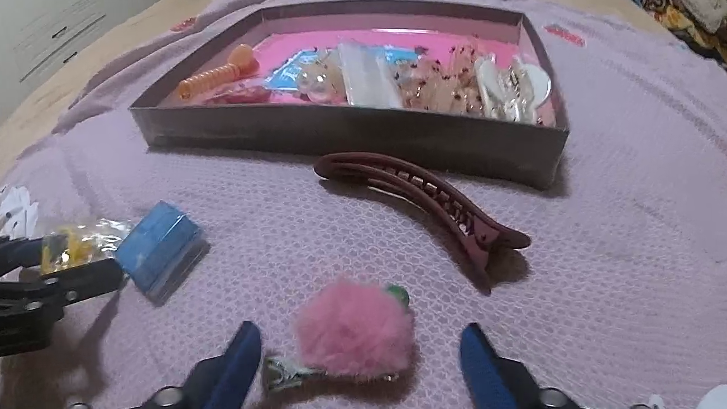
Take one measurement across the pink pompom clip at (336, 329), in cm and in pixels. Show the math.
Physical size: about 3.2 cm
Endpoints: (332, 283), (342, 377)
Size in pixels = sqrt((342 - 332)^2 + (377 - 283)^2) = 95 px
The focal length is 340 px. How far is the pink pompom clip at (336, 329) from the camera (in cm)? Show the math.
Depth = focal length * physical size / size in pixels = 340 * 3.2 / 95 = 11.5 cm
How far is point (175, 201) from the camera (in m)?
0.189
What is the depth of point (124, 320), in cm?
14.2
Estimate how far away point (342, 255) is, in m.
0.152
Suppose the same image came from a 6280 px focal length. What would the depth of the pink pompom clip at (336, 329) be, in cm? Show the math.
Depth = focal length * physical size / size in pixels = 6280 * 3.2 / 95 = 211.5 cm
